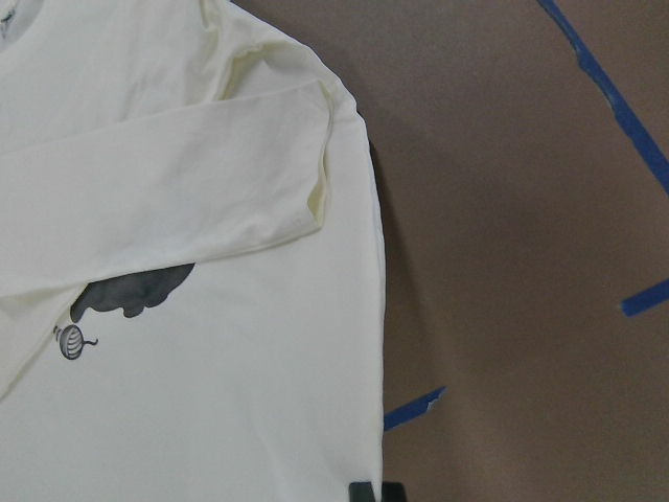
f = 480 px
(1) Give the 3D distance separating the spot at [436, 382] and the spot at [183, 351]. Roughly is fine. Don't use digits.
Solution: one hundred eighty-seven millimetres
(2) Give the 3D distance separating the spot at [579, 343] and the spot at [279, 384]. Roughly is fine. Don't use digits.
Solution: one hundred ninety millimetres
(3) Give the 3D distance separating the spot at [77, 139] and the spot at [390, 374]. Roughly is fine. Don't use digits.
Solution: three hundred fifty-one millimetres
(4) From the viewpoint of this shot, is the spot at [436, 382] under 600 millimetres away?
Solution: yep
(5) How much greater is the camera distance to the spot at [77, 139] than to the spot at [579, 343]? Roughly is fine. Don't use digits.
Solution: one hundred fifty-three millimetres
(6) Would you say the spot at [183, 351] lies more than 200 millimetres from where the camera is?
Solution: yep
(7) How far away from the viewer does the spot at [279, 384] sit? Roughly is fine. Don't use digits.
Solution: three hundred twenty-two millimetres
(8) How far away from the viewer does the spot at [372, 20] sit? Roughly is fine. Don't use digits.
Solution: three hundred fifty-seven millimetres
